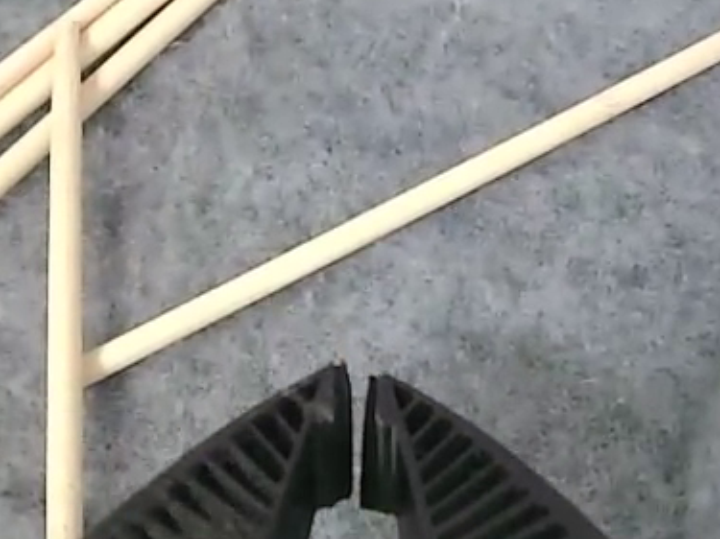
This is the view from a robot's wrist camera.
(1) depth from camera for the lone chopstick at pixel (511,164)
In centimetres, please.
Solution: 16.8 cm.
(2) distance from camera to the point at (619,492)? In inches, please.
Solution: 5.7 in.
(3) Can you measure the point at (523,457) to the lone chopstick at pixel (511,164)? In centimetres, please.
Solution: 5.7 cm.
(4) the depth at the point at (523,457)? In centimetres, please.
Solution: 15.0 cm.
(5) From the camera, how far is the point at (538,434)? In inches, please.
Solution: 5.9 in.
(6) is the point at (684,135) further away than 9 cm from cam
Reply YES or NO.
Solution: YES.
